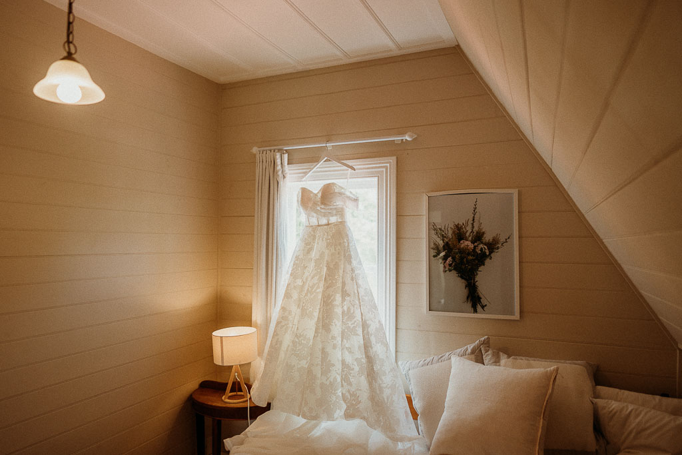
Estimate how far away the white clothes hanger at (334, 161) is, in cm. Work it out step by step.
Endpoints: (301, 179), (355, 169)
Physical span ~ 35.6 cm
Span in pixels = sqrt((355 - 301)**2 + (179 - 169)**2) = 55 px
Focal length ~ 430 px
Depth = focal length * physical span / span in pixels = 430 * 35.6 / 55 = 278.3 cm
